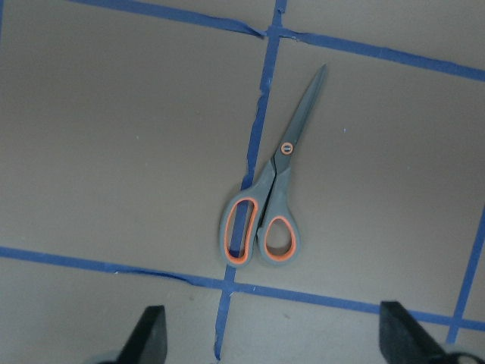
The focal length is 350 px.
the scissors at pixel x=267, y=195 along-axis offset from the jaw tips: 16.6cm
